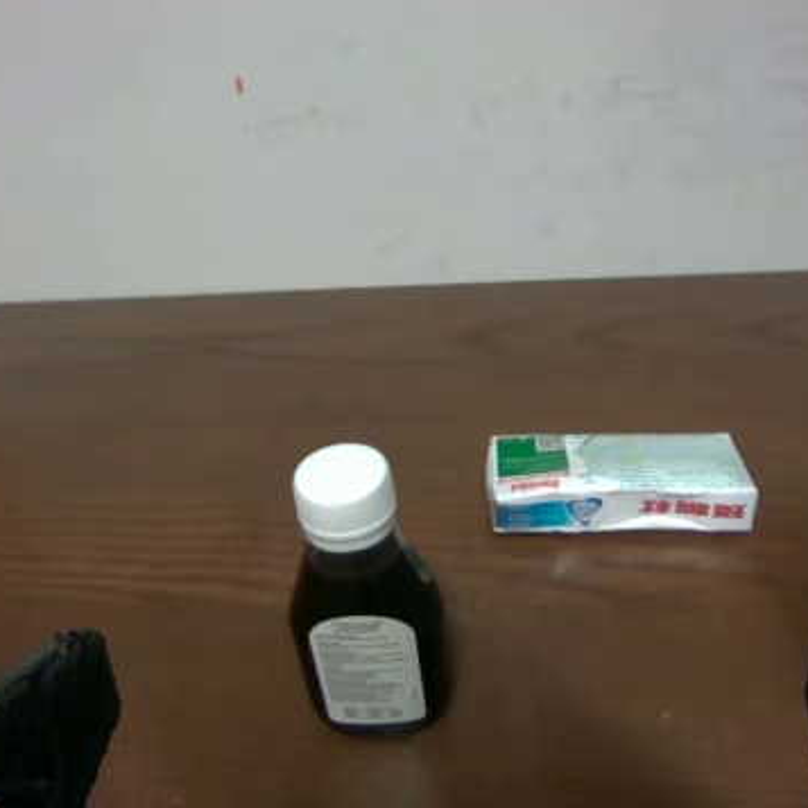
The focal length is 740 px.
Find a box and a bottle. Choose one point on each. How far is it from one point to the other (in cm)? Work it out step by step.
Box: pixel (578, 483), depth ~ 33.4 cm
Bottle: pixel (365, 612), depth ~ 23.3 cm
Difference in the image plane ~ 9.1 cm
Depth difference = 33.4 - 23.3 = 10.1 cm
Total distance = sqrt(difference in the image plane**2 + depth difference**2) = sqrt(9.1**2 + 10.1**2) = 13.6 cm
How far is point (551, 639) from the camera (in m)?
0.300
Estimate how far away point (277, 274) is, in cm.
61.3
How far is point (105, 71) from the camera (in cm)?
53.3
